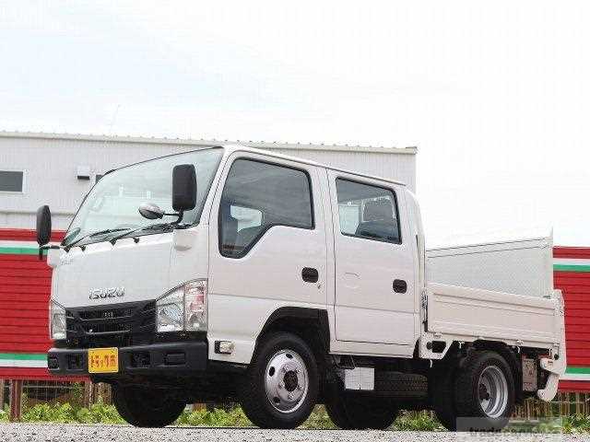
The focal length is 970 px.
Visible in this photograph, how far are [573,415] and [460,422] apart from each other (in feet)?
15.0

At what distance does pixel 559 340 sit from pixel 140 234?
5153 mm

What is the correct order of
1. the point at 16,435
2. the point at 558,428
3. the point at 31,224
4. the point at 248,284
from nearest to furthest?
the point at 16,435 < the point at 248,284 < the point at 558,428 < the point at 31,224

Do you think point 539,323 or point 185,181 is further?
point 539,323

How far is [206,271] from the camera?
7.29 m

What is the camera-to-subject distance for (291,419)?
768cm

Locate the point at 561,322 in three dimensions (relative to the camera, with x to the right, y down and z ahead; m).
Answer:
(2.91, 1.11, 10.61)

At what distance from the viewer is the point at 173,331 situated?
7.32 metres

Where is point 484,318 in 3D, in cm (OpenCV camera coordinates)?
(188, 97, 966)

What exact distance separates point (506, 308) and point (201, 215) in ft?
12.8

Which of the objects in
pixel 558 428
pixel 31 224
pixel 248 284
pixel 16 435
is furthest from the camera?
pixel 31 224

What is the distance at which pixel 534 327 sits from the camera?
10242 mm

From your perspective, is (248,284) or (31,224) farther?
(31,224)

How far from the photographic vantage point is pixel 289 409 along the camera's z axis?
7707mm

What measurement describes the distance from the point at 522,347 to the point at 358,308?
2.81 metres

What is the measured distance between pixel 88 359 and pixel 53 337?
2.24ft

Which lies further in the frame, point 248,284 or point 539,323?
point 539,323

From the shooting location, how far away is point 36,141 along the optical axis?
24.3 meters

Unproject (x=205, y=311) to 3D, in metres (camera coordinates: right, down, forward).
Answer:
(-0.67, 0.68, 7.28)

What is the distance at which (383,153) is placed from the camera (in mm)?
24484

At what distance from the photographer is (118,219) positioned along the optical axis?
8.17 m

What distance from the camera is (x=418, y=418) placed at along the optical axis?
12.5 meters

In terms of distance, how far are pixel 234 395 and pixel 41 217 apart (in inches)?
93.6
